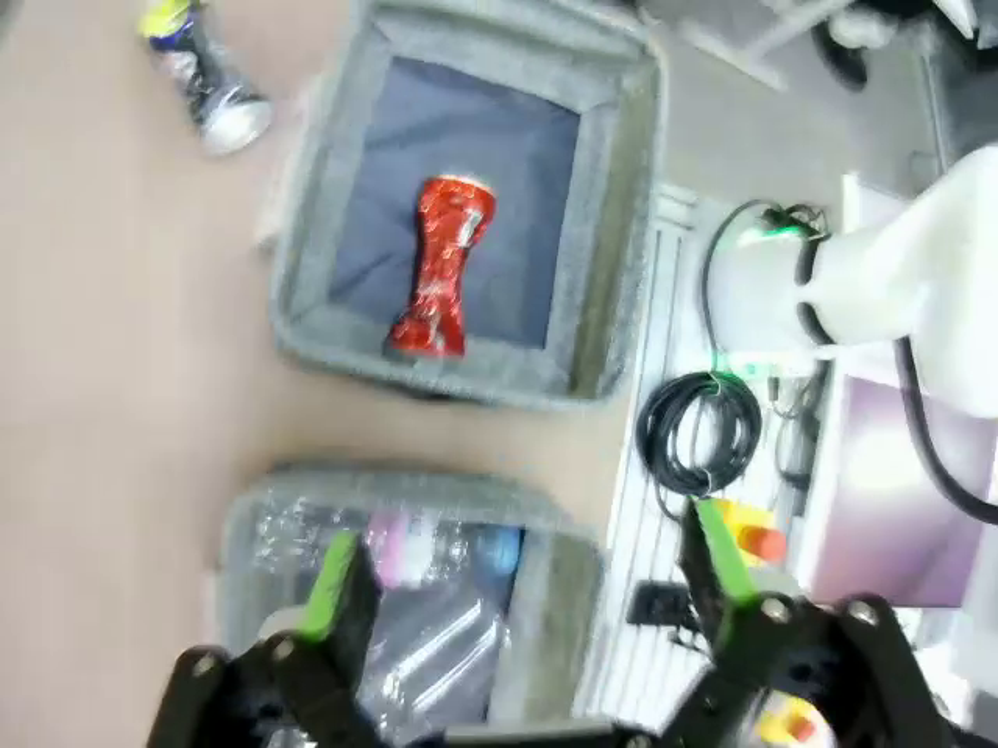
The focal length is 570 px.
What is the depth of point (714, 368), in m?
0.615
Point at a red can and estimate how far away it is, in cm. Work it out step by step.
Pixel: (440, 265)
Edges: (424, 355), (462, 177)
Size in pixels = sqrt((462 - 424)**2 + (355 - 177)**2) = 182 px
Physical size ~ 11.7 cm
Depth = focal length * physical size / size in pixels = 570 * 11.7 / 182 = 36.6 cm
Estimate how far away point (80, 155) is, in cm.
30.6
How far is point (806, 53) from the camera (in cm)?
160.6
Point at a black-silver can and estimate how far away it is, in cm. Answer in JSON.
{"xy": [205, 86], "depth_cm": 29.1}
